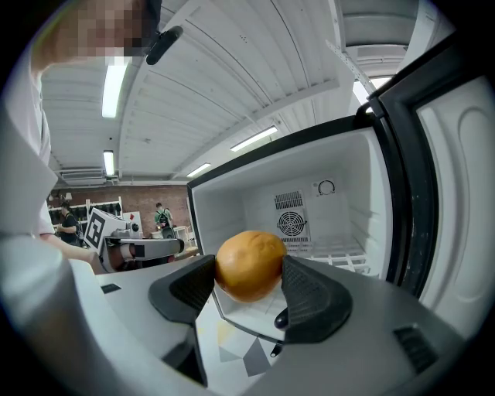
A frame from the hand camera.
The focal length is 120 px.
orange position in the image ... <250, 266>
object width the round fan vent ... 3.3 inches
